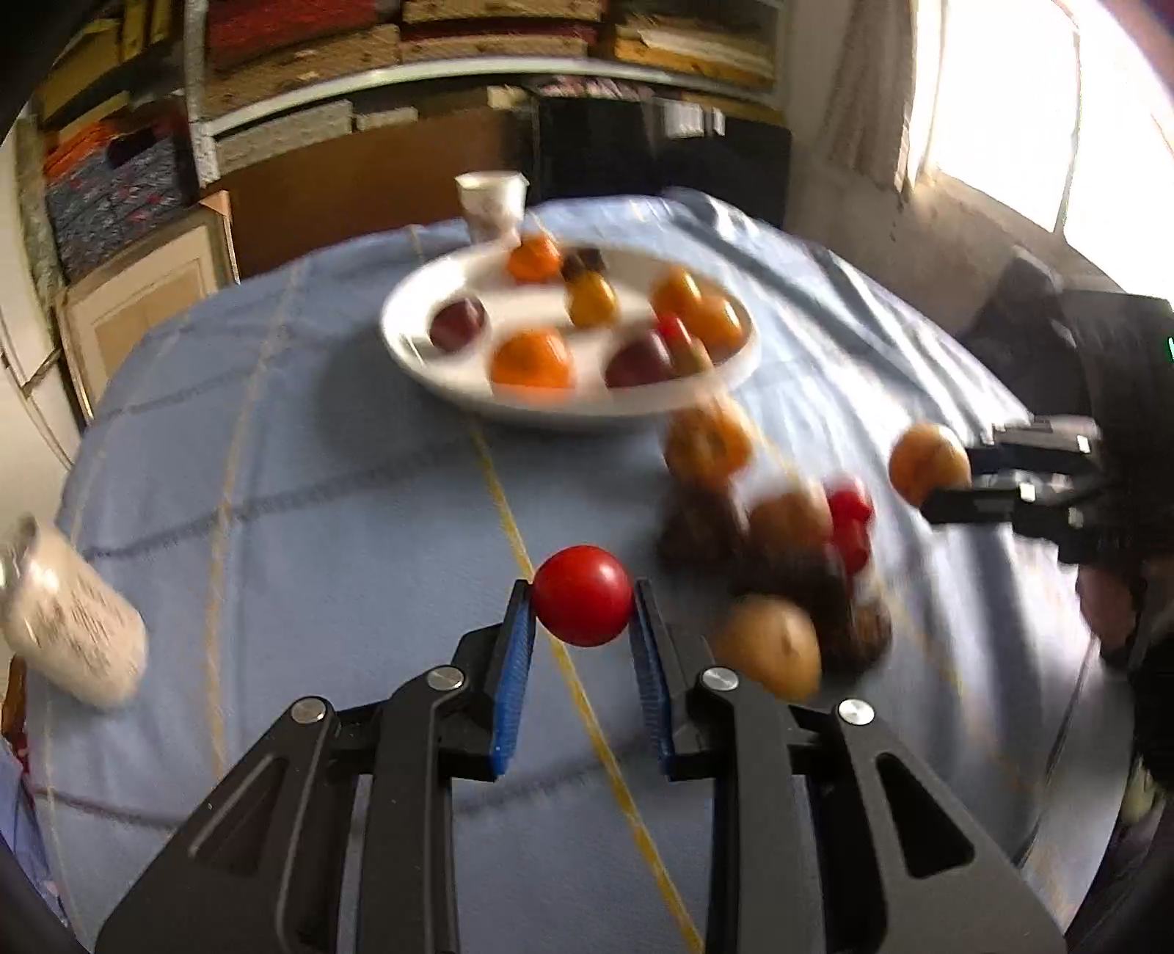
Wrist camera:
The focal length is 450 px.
I'm trying to tell which is farther from the camera, the tan fruit located at (768, 641) or the blue checked cloth located at (295, 518).
the blue checked cloth
Set the gripper width for the small red tomato located at (580, 594): how wide is it in centimeters?
2.6 centimeters
Can you tell how far the small red tomato located at (580, 594) is from the camera in centimeters?
10.8 centimeters
